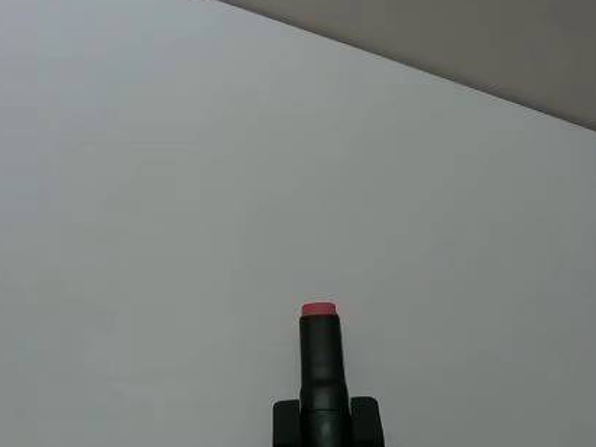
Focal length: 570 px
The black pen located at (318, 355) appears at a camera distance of 6.5 inches.
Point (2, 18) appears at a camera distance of 11.3 inches.
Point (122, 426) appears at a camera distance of 7.2 inches.
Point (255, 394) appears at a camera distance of 7.4 inches.
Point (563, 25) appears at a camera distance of 9.0 inches.
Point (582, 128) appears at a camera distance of 10.0 inches.
